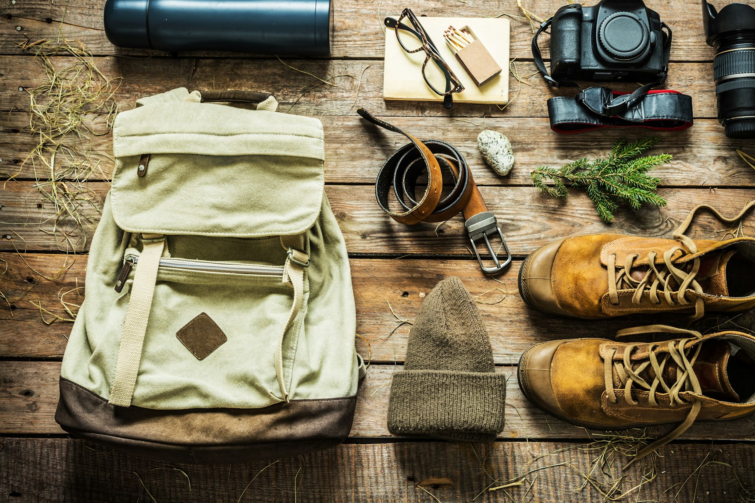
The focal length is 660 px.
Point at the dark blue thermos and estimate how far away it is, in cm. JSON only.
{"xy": [222, 22], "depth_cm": 76.3}
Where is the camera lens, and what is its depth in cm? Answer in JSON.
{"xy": [747, 62], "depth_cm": 75.0}
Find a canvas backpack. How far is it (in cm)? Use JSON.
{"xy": [215, 290], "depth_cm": 71.2}
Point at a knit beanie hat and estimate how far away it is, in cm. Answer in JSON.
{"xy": [449, 373], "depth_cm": 72.9}
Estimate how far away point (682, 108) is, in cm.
76.3
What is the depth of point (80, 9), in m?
0.818
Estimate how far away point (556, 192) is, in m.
0.790
